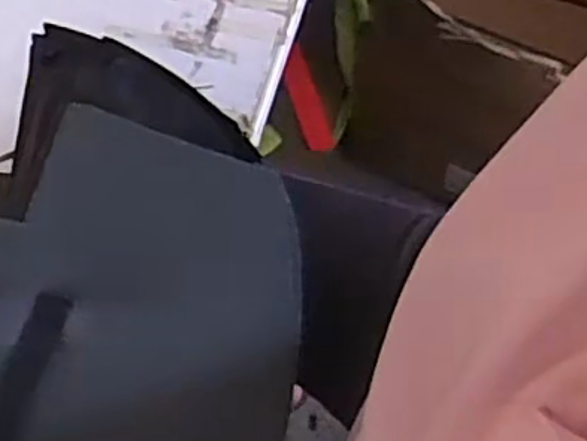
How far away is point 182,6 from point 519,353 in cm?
41.5

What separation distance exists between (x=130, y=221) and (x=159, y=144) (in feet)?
0.17

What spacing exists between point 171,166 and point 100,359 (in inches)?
4.82

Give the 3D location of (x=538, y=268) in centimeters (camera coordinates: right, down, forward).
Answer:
(8.5, 1.7, 29.3)

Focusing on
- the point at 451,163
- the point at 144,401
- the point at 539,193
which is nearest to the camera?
the point at 539,193

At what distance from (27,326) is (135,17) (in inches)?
9.94

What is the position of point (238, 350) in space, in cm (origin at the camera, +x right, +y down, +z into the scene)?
(-3.3, 7.7, 50.4)

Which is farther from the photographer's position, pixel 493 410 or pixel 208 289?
pixel 208 289

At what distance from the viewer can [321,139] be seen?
4.016 ft

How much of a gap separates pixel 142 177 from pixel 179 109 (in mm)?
49

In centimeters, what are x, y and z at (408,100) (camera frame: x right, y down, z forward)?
(14.7, -15.2, 109.3)

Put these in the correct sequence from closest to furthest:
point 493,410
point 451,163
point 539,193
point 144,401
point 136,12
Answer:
point 539,193
point 493,410
point 144,401
point 136,12
point 451,163

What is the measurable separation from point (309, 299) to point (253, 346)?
14.2 centimetres

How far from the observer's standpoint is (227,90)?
0.61 metres

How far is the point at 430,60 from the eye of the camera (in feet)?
3.24

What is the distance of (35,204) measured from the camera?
0.51m

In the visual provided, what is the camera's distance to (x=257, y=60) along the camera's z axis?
2.020 feet

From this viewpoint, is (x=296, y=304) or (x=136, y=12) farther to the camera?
(x=136, y=12)

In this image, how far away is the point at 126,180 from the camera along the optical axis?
0.52 meters

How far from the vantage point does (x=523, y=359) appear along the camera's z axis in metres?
0.30

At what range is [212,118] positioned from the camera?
53.7 cm

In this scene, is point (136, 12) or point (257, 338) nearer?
point (257, 338)

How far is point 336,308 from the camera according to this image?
0.65m
